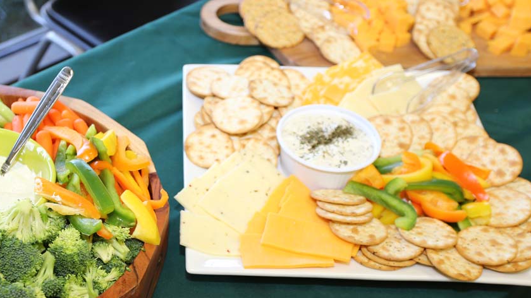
Operator: Identify the one closer to the camera: the white dip bowl seen at (313, 166) or the broccoli floret seen at (29, 222).
Robot: broccoli floret
Operator: To grasp the white dip bowl seen at (313, 166), what opening width is needed? Give it in mm. Roughly is fine.
Robot: 99
Operator: how far is the broccoli floret seen at (29, 222) from the white dip bowl seen at (313, 166) in real life
Give it in mm. Roughly is fine.
Robot: 280
